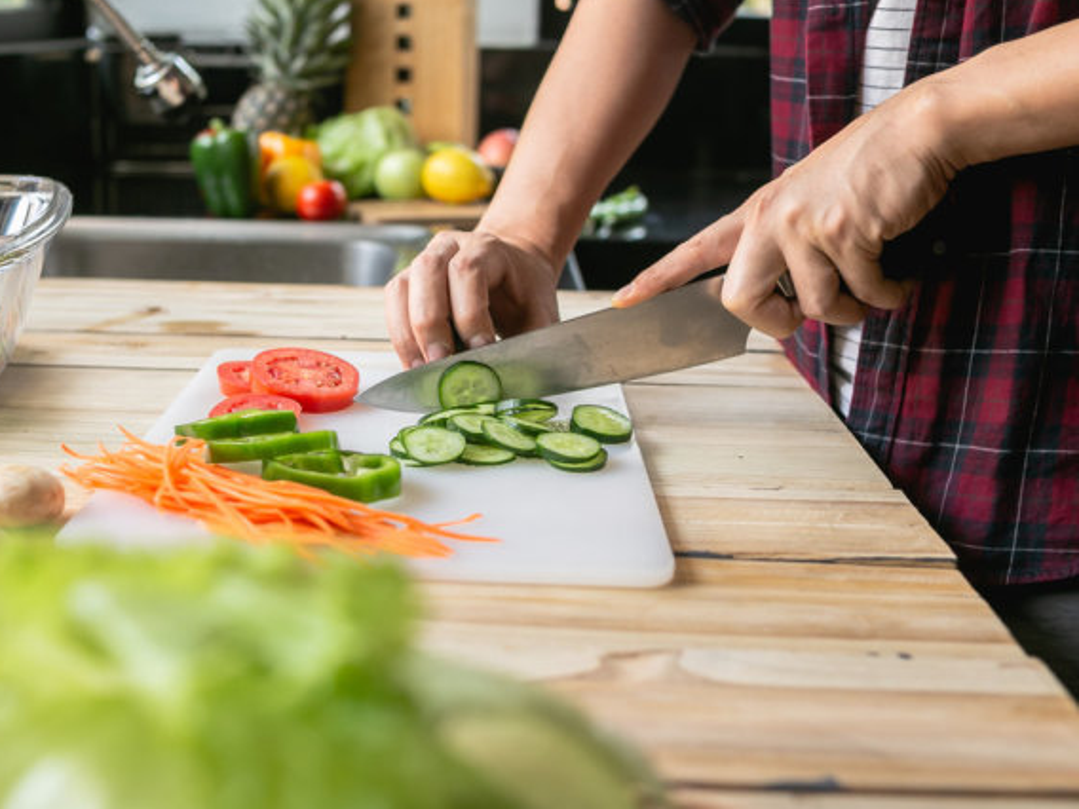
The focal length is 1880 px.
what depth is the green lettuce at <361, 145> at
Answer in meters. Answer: 2.010 meters
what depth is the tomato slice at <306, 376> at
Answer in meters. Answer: 1.041 meters
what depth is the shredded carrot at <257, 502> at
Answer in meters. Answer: 0.857 meters
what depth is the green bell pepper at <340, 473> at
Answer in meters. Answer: 0.912 meters
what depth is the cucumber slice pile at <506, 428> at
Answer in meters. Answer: 0.967 meters
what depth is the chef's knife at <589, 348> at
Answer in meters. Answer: 1.048 meters
